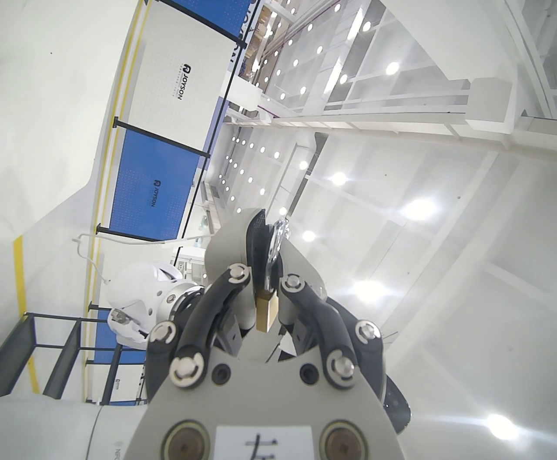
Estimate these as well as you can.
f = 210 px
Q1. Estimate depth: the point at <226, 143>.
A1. 26.6 feet.

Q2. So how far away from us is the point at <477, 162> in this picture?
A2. 11.3 feet.

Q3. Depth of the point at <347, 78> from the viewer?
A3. 19.0 feet.

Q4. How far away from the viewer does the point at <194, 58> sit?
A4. 7.5 feet.

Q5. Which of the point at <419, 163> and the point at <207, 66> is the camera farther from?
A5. The point at <419, 163>.

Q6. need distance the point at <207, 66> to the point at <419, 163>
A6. 14.0 feet.

